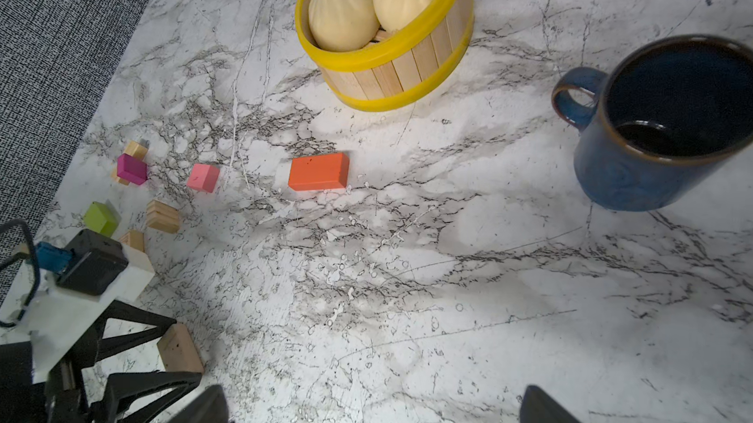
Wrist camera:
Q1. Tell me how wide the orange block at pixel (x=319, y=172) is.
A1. approximately 3.3 centimeters

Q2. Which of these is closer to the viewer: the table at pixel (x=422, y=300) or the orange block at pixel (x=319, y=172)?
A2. the table

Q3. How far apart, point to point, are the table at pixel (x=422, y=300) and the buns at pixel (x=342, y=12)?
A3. approximately 24.9 centimeters

